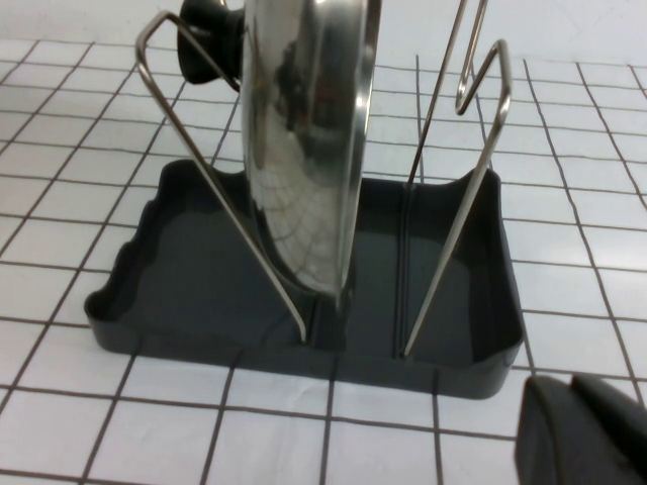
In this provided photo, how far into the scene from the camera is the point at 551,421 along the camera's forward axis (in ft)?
0.32

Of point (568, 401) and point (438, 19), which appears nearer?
point (568, 401)

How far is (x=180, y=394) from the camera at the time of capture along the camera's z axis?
0.30 metres

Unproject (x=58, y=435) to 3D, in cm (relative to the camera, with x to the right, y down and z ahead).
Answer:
(-11.9, 8.2, 28.0)

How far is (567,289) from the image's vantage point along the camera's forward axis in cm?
36.3

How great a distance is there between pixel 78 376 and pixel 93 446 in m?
0.04

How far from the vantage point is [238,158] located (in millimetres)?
444

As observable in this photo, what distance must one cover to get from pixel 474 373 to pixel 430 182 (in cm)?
18.1

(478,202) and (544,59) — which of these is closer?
(478,202)

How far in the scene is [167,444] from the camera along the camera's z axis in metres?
0.28

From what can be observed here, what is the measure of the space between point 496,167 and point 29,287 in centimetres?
32.0

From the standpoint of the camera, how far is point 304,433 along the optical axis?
28.5cm

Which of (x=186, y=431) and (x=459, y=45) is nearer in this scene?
(x=186, y=431)

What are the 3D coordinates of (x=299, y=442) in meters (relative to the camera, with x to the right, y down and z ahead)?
(-0.010, 0.085, 0.282)

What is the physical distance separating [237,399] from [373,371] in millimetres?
67

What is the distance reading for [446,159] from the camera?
458 millimetres

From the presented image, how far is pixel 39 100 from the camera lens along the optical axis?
19.25 inches
